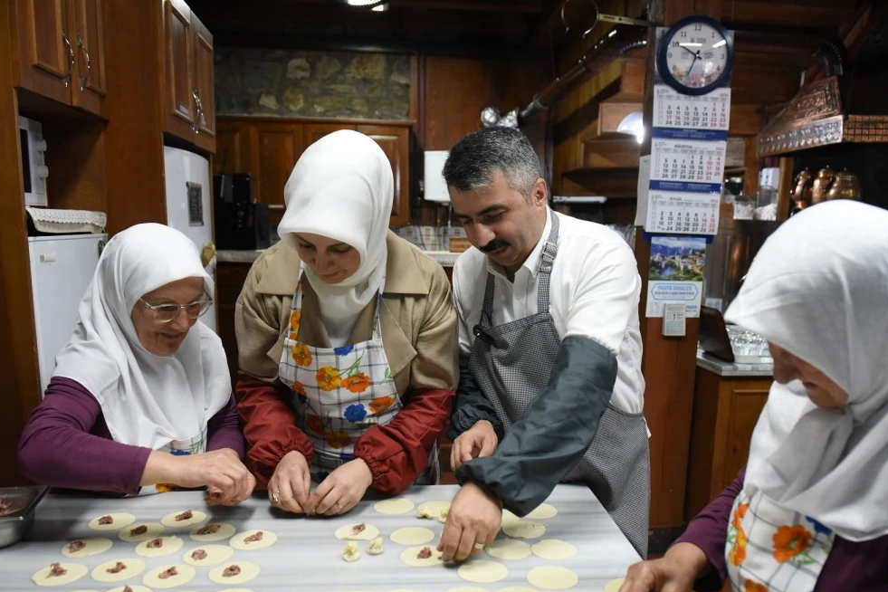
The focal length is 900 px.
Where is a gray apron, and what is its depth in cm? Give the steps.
Location: (532, 372)
Endpoints: (486, 281), (646, 555)
Apparent size = √((646 − 486)² + (555 − 281)²) = 317 px
Actual size ≈ 66.1 cm
Depth = focal length × actual size / apparent size = 900 × 66.1 / 317 = 187.7 cm
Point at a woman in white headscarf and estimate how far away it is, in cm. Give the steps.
Location: (344, 338)
Endpoints: (340, 511), (344, 130)
Apparent size = √((344 − 340)² + (511 − 130)²) = 381 px
Actual size ≈ 75.4 cm
Depth = focal length × actual size / apparent size = 900 × 75.4 / 381 = 178.1 cm
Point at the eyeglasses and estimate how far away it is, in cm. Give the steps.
Location: (176, 309)
Endpoints: (138, 300), (213, 303)
Apparent size = √((213 − 138)² + (303 − 300)²) = 75 px
Actual size ≈ 14.6 cm
Depth = focal length × actual size / apparent size = 900 × 14.6 / 75 = 175.2 cm
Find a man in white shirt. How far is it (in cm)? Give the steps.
Location: (540, 349)
Endpoints: (514, 131), (544, 500)
Apparent size = √((544 − 514)² + (500 − 131)²) = 370 px
Actual size ≈ 75.2 cm
Depth = focal length × actual size / apparent size = 900 × 75.2 / 370 = 182.9 cm
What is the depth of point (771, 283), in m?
1.126
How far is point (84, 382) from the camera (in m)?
1.683
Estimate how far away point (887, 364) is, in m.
1.123
